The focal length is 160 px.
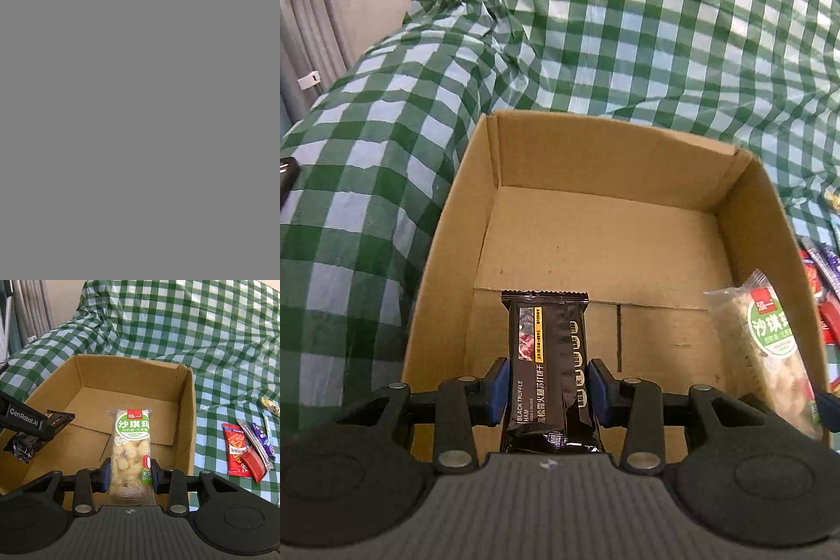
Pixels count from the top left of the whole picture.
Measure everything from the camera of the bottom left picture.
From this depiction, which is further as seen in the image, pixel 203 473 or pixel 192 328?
pixel 192 328

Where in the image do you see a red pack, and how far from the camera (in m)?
(236, 450), 0.312 m

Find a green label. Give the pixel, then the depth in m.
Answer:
[132, 435], 0.151 m

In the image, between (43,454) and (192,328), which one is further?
(192,328)

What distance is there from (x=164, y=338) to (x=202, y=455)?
420 millimetres

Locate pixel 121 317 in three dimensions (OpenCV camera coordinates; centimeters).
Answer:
(-6.3, -38.5, 51.4)

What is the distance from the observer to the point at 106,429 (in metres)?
0.325

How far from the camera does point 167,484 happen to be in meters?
0.090

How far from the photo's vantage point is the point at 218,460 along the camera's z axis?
0.304 metres

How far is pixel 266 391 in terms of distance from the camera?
16.11 inches

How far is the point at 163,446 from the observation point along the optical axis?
0.299 meters

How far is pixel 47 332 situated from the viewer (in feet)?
1.374

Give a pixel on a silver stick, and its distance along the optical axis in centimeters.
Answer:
[253, 444], 31.6 centimeters

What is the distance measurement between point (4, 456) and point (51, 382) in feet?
0.582

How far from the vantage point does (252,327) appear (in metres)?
0.401

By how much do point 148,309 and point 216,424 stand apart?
1.493 ft

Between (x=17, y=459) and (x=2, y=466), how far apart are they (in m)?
0.037

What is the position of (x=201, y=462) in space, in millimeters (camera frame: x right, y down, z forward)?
(125, 85, 303)

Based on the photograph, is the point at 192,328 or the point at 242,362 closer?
the point at 242,362

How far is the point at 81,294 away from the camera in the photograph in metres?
0.533

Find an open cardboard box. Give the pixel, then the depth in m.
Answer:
(133, 377), 0.362 m
